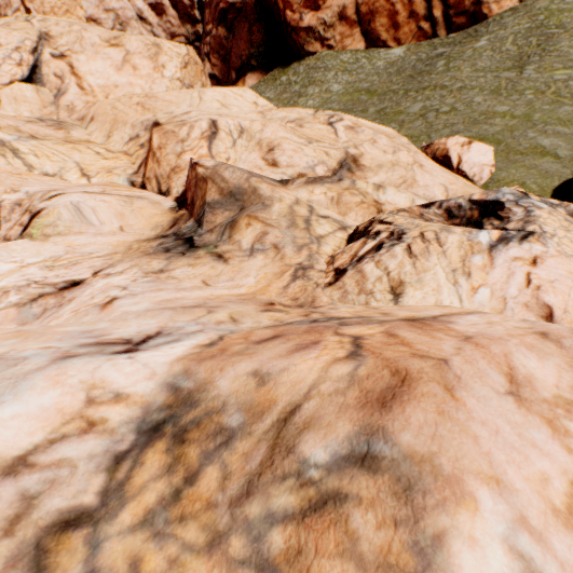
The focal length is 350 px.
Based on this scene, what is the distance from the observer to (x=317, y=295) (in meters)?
6.68

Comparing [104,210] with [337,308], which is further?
[104,210]

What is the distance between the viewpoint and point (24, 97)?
83.3ft

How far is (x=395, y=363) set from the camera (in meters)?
2.50

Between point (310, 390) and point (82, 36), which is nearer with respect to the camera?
point (310, 390)

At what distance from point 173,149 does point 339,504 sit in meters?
14.7

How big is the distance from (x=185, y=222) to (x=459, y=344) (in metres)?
10.1

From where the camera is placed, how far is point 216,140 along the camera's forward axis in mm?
13998

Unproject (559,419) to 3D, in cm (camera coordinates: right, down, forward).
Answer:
(183, 88, 231)

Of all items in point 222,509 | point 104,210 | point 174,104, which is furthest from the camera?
point 174,104

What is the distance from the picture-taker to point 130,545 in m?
2.27

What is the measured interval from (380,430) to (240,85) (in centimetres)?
4479

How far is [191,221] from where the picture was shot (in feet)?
36.9

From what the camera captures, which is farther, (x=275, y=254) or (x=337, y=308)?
(x=275, y=254)

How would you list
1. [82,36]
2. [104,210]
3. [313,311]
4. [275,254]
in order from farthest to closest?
[82,36] > [104,210] > [275,254] > [313,311]

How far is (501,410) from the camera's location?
2.24 meters

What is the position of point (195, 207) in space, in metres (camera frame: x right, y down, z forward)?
(-3.01, -2.66, 11.49)

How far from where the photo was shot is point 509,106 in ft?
58.0

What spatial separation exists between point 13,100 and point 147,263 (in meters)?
26.7

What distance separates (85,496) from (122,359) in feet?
4.10

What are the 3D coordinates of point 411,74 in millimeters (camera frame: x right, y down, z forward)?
(9719, -16418, 25592)

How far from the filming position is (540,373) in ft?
8.61

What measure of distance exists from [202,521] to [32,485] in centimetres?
144
